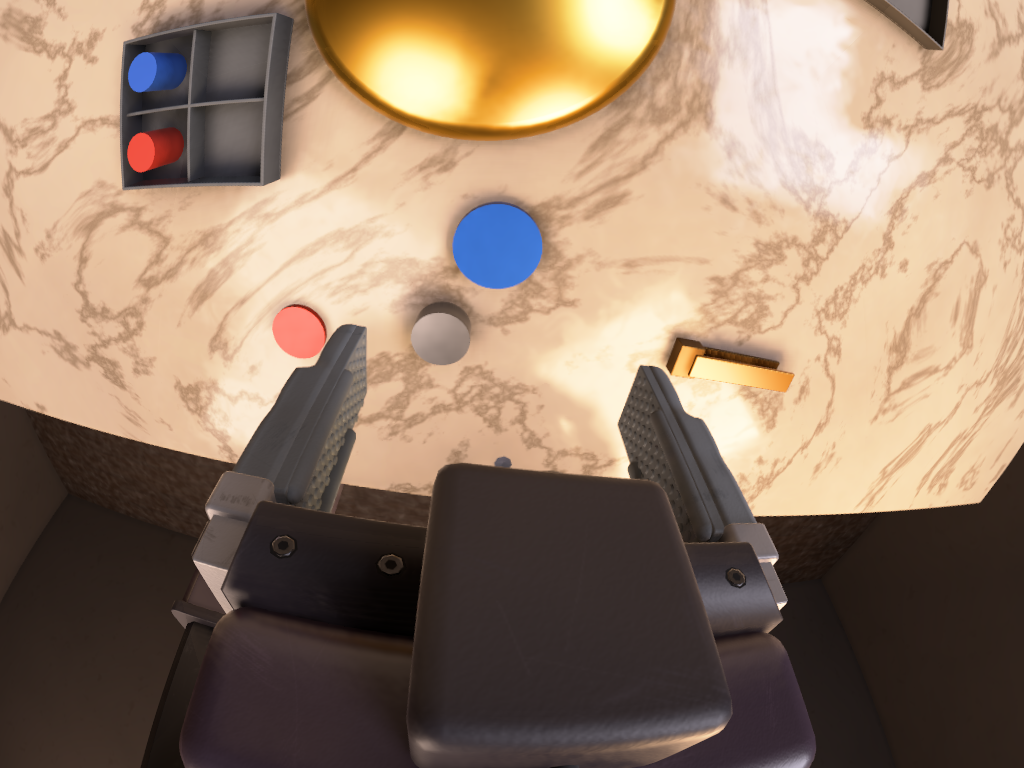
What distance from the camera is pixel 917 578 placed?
1468mm

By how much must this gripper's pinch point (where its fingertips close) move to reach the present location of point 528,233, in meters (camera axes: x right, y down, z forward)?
(0.016, -0.110, 0.166)

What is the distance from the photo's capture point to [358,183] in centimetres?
30.5

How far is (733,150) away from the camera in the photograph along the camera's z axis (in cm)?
29.3

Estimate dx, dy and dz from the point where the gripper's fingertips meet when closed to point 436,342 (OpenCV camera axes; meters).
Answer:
(-0.057, -0.032, 0.202)

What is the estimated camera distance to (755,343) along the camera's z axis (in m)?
0.392

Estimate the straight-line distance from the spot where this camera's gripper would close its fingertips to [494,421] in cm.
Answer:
27.9

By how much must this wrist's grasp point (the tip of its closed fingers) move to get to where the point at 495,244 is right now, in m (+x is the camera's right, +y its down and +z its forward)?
(-0.008, -0.103, 0.170)

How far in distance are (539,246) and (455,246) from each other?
63mm

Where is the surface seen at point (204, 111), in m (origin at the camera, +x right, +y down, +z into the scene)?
(-0.243, -0.216, 0.253)

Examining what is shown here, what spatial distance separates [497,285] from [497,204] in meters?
0.065

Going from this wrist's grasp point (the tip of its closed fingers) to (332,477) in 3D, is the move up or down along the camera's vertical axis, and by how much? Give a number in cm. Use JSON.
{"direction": "down", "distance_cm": 2.8}

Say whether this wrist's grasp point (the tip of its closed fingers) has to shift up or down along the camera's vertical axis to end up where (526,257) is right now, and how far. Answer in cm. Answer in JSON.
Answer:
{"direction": "up", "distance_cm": 9.4}

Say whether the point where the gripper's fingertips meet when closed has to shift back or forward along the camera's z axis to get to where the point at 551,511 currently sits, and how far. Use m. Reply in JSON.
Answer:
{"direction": "back", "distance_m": 0.107}

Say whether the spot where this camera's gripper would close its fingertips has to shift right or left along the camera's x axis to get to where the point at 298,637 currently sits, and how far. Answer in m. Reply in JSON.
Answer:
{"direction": "left", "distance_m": 0.025}

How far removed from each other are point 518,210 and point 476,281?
0.213ft

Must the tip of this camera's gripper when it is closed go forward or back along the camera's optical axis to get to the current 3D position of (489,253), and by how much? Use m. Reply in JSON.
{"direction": "forward", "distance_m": 0.174}

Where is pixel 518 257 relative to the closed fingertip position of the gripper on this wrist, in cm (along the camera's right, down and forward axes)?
(0.9, -9.4, 17.6)

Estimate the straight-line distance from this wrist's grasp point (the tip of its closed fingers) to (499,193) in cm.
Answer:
21.0

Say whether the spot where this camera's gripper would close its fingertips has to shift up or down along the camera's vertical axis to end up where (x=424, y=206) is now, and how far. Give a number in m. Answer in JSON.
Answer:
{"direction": "up", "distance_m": 0.132}
